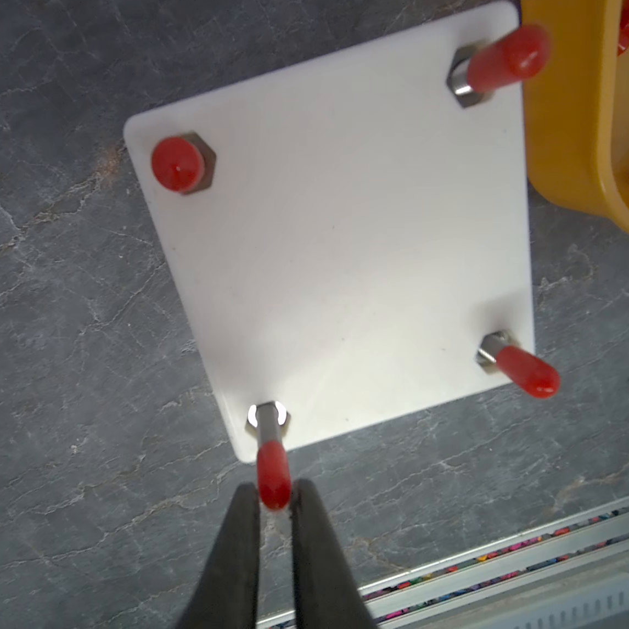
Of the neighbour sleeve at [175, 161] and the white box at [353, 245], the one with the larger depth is the white box.
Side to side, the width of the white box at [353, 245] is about 0.105 meters.
